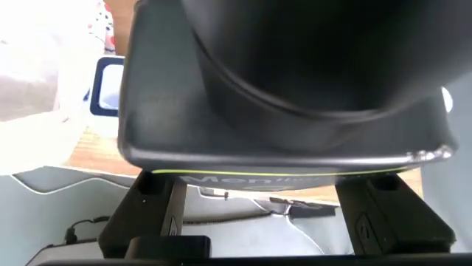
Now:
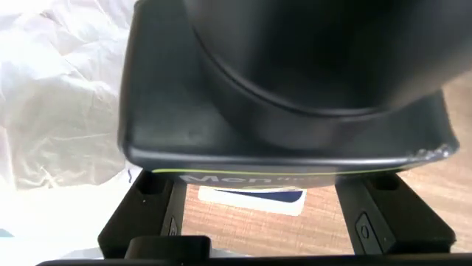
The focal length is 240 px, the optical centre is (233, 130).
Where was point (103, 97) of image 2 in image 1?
[25, 77]
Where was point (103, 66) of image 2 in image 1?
[26, 59]
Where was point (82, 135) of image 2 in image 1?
[10, 103]
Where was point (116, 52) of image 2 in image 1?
[35, 51]
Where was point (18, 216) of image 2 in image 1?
out of view
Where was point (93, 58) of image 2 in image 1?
[20, 55]
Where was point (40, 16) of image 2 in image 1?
out of view
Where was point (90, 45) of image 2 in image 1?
[18, 48]
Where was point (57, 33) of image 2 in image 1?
out of view
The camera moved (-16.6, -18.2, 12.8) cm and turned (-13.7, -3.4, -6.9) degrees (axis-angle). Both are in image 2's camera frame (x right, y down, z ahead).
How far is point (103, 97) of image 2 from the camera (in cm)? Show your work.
In image 1: (25, 77)
Lens distortion: small
Without the rotation = (25, 77) rotated by (13.7, 3.4, 6.9) degrees = (42, -9)
Parallax in y = -9 - 97 = -106 px
Pixels from centre = -9 - 130 = -139 px
Depth = (focal length * move down - pixels from centre * move ahead) / parallax = (240 * (-18.2) - (-139) * 12.8) / (-106) = (-4368 - (-1779.2)) / (-106) = -2588.8 / (-106) = 24.4 cm
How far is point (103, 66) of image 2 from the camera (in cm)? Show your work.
In image 1: (26, 59)
Lens distortion: small
Without the rotation = (26, 59) rotated by (13.7, 3.4, 6.9) degrees = (41, -30)
Parallax in y = -30 - 66 = -96 px
Pixels from centre = -30 - 130 = -160 px
Depth = (focal length * move down - pixels from centre * move ahead) / parallax = (240 * (-18.2) - (-160) * 12.8) / (-96) = (-4368 - (-2048)) / (-96) = -2320 / (-96) = 24.2 cm
